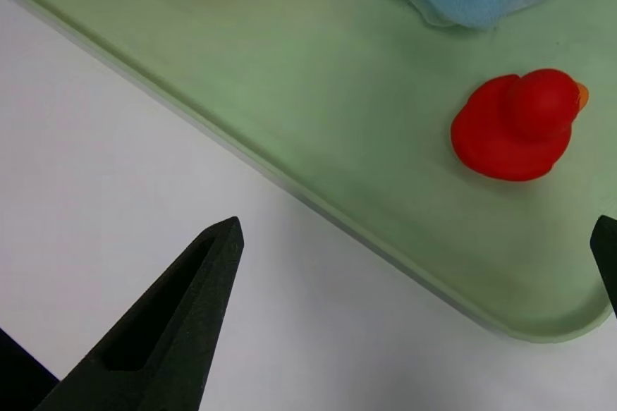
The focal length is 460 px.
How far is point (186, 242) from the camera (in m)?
0.22
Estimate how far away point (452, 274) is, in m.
0.20
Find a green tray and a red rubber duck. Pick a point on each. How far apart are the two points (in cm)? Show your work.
Green tray: pixel (317, 76), depth ≈ 22.2 cm
Red rubber duck: pixel (511, 127), depth ≈ 18.1 cm
Difference in the image plane ≈ 9.0 cm
Depth difference = 22.2 - 18.1 = 4.1 cm
Total distance = sqrt(difference in the image plane^2 + depth difference^2) = sqrt(9.0^2 + 4.1^2) = 9.9 cm
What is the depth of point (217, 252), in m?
0.10
